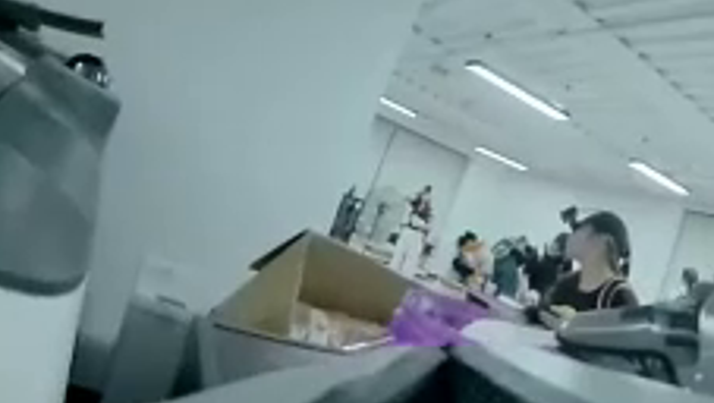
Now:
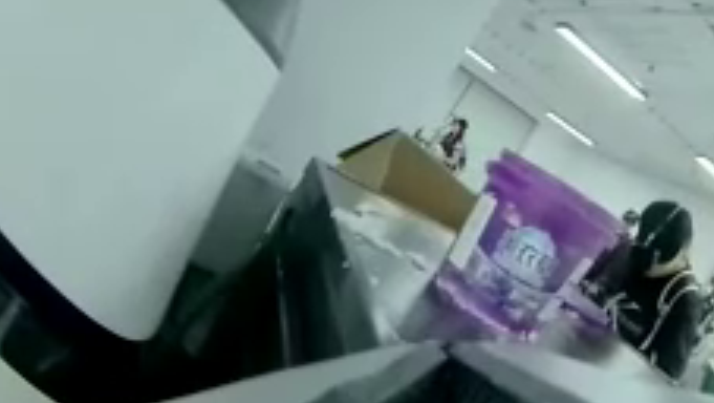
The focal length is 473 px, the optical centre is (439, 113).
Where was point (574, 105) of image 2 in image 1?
[500, 135]
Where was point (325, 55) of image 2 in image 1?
[214, 156]
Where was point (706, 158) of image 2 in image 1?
[638, 162]
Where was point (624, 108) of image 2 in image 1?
[550, 129]
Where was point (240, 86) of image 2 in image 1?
[5, 344]
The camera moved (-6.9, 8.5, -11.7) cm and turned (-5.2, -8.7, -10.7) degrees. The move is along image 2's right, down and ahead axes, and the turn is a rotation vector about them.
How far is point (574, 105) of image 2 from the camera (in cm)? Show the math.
Match in image 1: (500, 135)
Lens distortion: small
With the camera's turn undone = (500, 135) rotated by (5.2, 8.7, 10.7) degrees = (573, 110)
Parallax in y = 110 - 105 = 5 px, too small to triangulate
Depth by eye: about 533.9 cm
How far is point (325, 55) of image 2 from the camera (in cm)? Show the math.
Match in image 1: (214, 156)
Lens distortion: too large to triangulate
Depth by eye: about 156.8 cm
